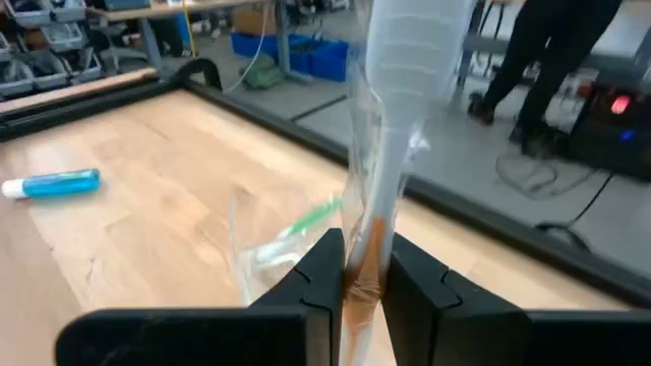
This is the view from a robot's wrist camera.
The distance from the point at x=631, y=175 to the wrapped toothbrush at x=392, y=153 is 2.4 m.
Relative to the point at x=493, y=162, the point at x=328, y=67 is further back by 1.1 m.
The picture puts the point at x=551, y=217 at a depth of 1.6 m.
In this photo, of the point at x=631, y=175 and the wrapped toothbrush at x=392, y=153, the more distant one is the point at x=631, y=175.
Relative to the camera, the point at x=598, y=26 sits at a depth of 1.7 m.
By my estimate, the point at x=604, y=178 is 1.8 m from the camera.
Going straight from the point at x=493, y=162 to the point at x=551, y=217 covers 0.5 m.
